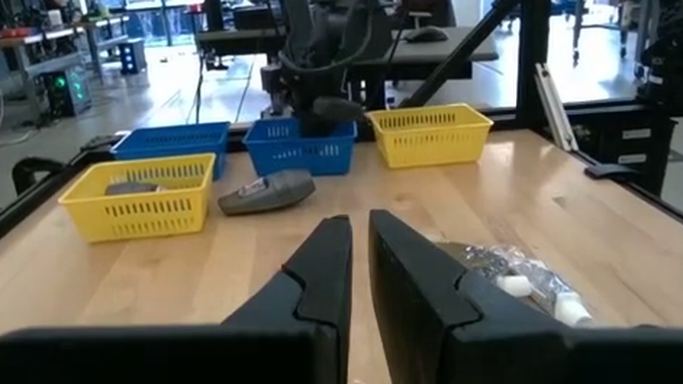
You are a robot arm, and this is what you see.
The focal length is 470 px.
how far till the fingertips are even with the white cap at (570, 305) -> about 17.3 cm
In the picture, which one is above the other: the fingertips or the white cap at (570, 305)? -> the fingertips
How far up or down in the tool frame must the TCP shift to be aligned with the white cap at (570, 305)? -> down by 16.2 cm
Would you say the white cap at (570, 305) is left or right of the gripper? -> right
